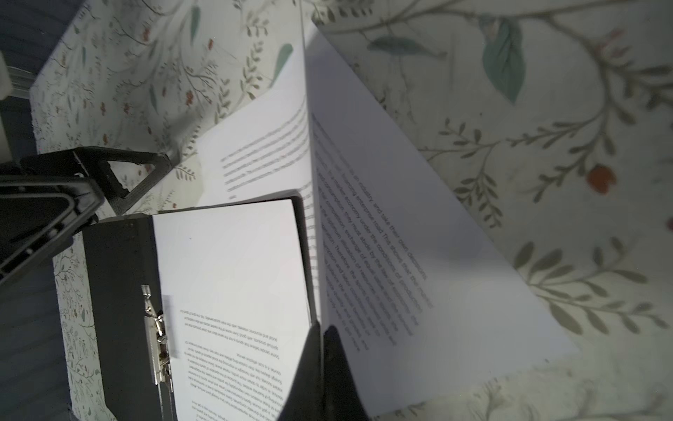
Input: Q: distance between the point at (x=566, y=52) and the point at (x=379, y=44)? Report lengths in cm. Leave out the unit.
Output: 8.2
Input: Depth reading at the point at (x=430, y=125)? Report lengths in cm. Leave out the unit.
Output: 12.3
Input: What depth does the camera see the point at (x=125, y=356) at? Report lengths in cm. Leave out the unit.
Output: 35.1
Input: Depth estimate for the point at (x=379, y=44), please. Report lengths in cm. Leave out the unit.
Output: 13.3
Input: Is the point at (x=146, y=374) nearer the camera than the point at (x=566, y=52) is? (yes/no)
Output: No
